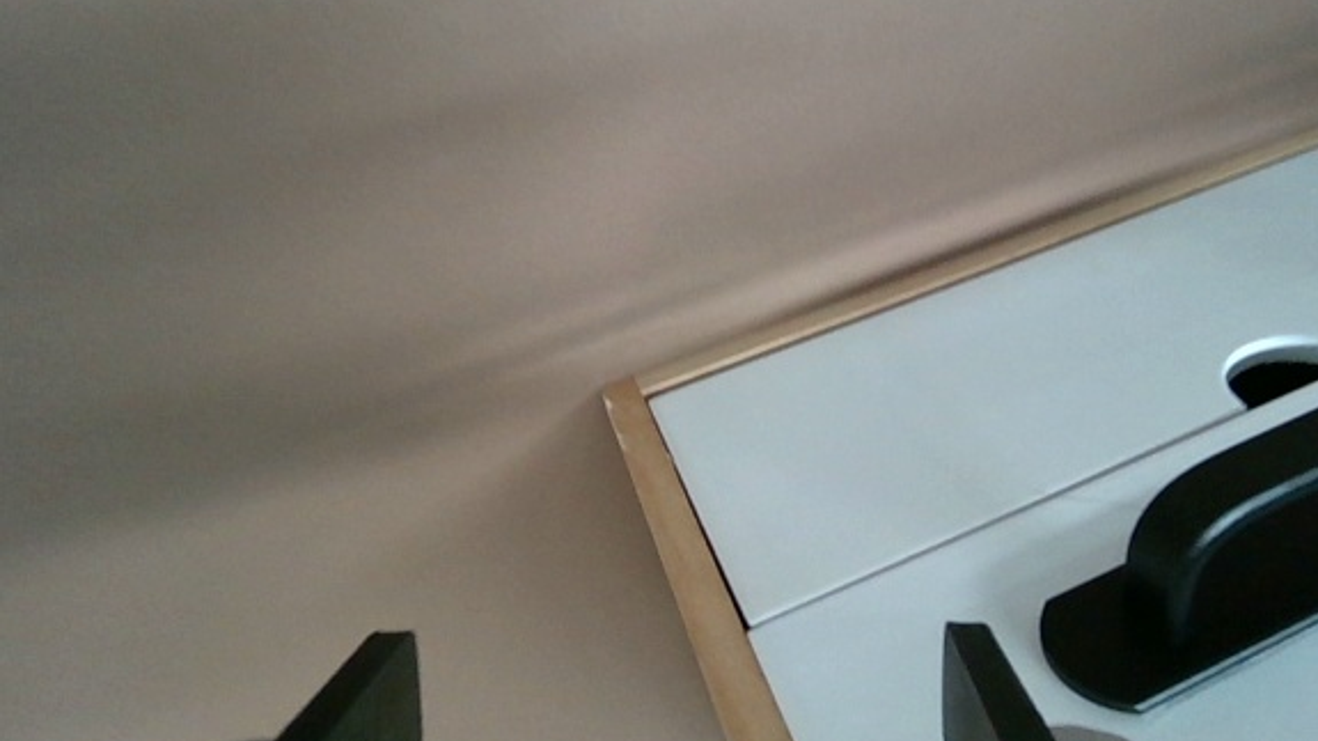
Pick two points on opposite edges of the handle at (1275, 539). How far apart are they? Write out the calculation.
True size ≈ 3.8 cm
Endpoints: (1230, 451), (1315, 617)
Apparent size = √((1315 - 1230)² + (617 - 451)²) = 186 px
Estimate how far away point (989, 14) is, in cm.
28.2
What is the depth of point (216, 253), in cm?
23.6
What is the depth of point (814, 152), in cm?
28.4
